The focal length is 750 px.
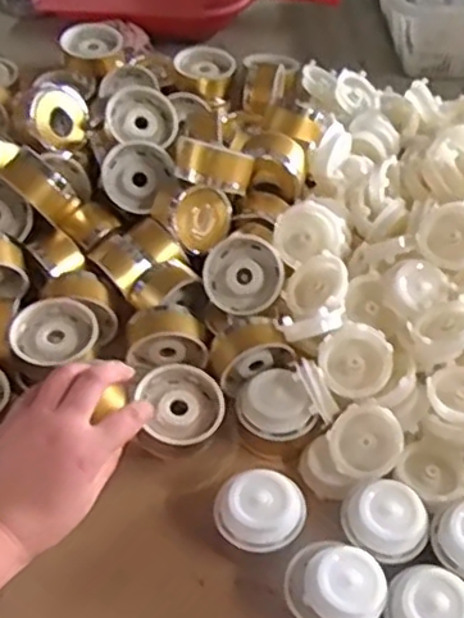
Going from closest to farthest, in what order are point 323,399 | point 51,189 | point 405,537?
point 405,537 → point 323,399 → point 51,189

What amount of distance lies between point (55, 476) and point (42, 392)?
58mm

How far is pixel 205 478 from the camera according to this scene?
59.1cm

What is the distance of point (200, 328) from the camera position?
25.05 inches

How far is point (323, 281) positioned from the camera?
2.053ft

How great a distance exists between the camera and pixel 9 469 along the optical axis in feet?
1.628

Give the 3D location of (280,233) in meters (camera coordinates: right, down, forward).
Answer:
(0.042, -0.063, 0.658)

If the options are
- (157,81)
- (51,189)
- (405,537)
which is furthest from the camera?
(157,81)

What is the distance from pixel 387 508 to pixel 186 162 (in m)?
0.337

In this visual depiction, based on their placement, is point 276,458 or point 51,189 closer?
point 276,458

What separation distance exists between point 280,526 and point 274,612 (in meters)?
0.064

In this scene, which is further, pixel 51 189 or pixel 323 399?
pixel 51 189

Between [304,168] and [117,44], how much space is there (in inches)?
11.67

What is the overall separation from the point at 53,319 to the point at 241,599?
270 millimetres

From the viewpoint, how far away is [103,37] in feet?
2.946

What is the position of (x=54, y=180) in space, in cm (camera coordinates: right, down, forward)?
(-14.9, -10.7, 67.0)

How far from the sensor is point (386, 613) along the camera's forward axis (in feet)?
1.607

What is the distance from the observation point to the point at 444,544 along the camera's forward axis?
0.527m

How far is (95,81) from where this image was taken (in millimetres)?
870

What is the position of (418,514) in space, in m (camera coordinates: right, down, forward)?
(0.134, 0.147, 0.520)

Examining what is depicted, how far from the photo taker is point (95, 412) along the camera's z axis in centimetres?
52.2

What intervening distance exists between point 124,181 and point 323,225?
0.187 metres

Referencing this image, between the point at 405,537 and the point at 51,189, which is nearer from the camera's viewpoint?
the point at 405,537
